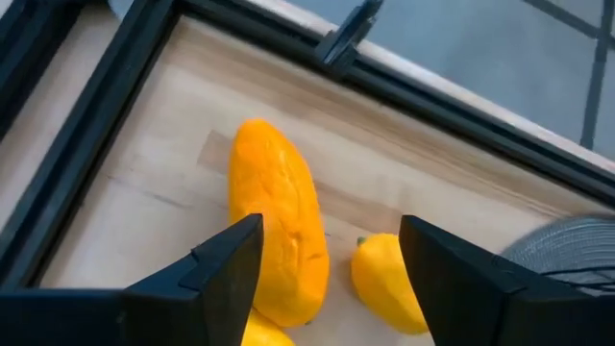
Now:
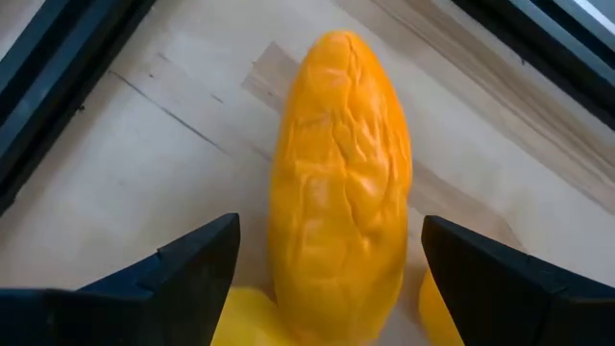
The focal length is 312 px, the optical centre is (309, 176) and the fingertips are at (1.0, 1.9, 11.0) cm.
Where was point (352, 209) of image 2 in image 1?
[281, 224]
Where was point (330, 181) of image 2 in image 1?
[264, 210]
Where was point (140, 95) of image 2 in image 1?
[125, 185]
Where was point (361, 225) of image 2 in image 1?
[289, 232]
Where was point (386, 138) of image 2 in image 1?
[292, 175]
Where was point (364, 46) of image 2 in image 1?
[268, 126]
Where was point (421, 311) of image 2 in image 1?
[355, 285]
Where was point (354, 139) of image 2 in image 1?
[272, 181]
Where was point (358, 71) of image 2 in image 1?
[267, 142]
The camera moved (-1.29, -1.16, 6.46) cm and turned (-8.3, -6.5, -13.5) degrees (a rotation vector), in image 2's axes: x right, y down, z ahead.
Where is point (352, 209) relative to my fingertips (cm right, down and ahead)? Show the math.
Same point in image 1: (281, 224)
Lens distortion: small
Without the rotation = (281, 224) rotated by (8.3, 6.5, 13.5) degrees = (311, 175)
Parallax in x = 311 − 352 = -41 px
Pixels from centre = 311 − 309 = 2 px
Depth = (focal length × move right − pixels from centre × move ahead) / parallax = (312 × (-1.29) − 2 × 6.46) / (-41) = (-402.48 − 12.92) / (-41) = -415.4 / (-41) = 10.1 cm
Right of the camera = (x − centre x) × depth / focal length = (352 − 309) × 10.1 / 312 = 1.4 cm
Down from the camera = (y − centre y) × depth / focal length = (209 − 176) × 10.1 / 312 = 1.1 cm
From the fingertips = (right, down, depth) − fingertips = (1.4, 1.1, 10.1) − (1.0, 1.9, 11.0) = (0.4, -0.8, -0.9) cm
Between the fingers? maybe
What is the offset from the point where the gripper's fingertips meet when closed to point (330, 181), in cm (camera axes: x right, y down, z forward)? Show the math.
Same point in image 1: (264, 210)
Lens distortion: small
Without the rotation = (264, 210) rotated by (8.3, 6.5, 13.5) degrees = (298, 158)
Parallax in x = 298 − 330 = -32 px
Pixels from centre = 298 − 309 = -11 px
Depth = (focal length × move right − pixels from centre × move ahead) / parallax = (312 × (-1.29) − (-11) × 6.46) / (-32) = (-402.48 − (-71.06)) / (-32) = -331.42 / (-32) = 10.4 cm
Right of the camera = (x − centre x) × depth / focal length = (330 − 309) × 10.4 / 312 = 0.7 cm
Down from the camera = (y − centre y) × depth / focal length = (181 − 176) × 10.4 / 312 = 0.2 cm
From the fingertips = (right, down, depth) − fingertips = (0.7, 0.2, 10.4) − (1.0, 1.9, 11.0) = (-0.3, -1.7, -0.6) cm
Between the fingers? no
